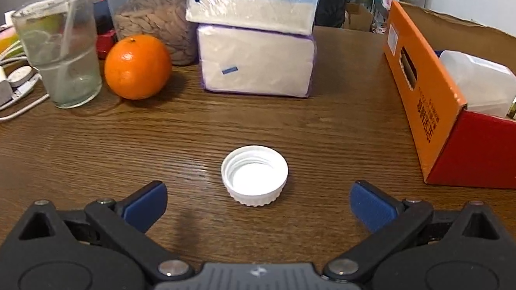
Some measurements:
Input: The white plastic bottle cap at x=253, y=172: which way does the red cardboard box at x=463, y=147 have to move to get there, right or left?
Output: left
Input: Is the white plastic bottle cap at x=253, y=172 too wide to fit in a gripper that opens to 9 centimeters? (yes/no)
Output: no
